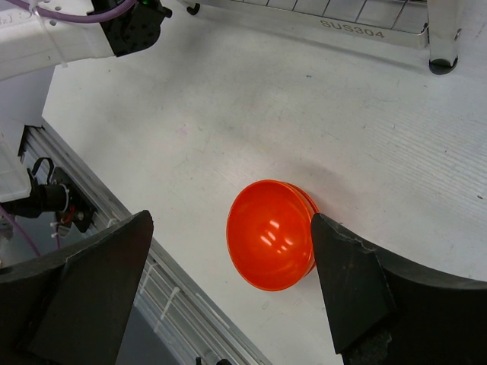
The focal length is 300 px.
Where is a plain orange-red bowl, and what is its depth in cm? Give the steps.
Position in the image: (270, 236)
Endpoints: (268, 290), (274, 180)
Apparent size = √((274 - 268)² + (290 - 180)²) = 110 px
Real size ≈ 11.1 cm
Depth = focal length × real size / apparent size = 300 × 11.1 / 110 = 30.3 cm
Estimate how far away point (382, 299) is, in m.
0.075
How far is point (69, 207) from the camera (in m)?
0.666
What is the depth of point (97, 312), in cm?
9.5
